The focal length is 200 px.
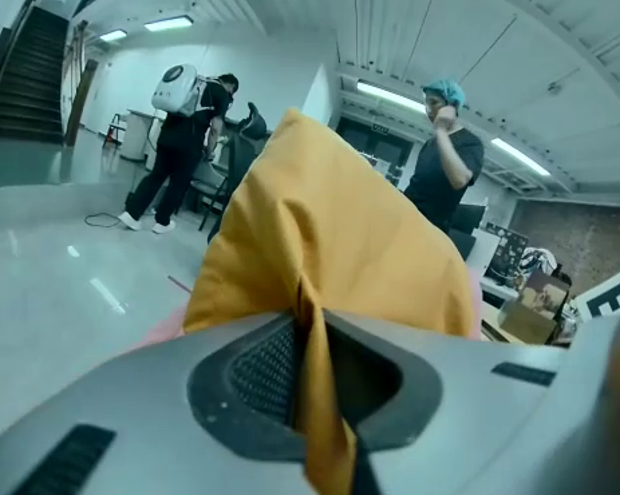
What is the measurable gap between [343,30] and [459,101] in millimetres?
2080

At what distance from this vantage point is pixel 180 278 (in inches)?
50.60

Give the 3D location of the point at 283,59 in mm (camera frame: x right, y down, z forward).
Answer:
(-316, -2314, 1841)

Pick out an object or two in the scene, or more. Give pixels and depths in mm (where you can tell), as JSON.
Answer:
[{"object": "blue cap", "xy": [446, 92], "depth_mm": 719}, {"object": "pillow", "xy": [338, 230]}]

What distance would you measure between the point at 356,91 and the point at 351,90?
0.359ft

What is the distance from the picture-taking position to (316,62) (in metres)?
1.808

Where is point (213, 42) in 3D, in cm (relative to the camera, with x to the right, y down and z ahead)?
(-143.9, -300.1, 187.3)

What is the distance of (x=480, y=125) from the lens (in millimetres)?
2180

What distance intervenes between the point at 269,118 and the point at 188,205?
150.7 centimetres

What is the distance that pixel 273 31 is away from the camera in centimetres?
173.5

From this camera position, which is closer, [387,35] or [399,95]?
[387,35]

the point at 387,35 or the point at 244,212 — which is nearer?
the point at 244,212

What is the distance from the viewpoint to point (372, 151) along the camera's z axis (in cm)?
401.4

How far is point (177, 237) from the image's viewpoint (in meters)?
1.684

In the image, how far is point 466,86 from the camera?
67.25 inches

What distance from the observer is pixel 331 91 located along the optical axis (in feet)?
8.559

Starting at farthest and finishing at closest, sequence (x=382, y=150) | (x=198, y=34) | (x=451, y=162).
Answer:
(x=382, y=150), (x=198, y=34), (x=451, y=162)

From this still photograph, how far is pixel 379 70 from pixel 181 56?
10.412ft
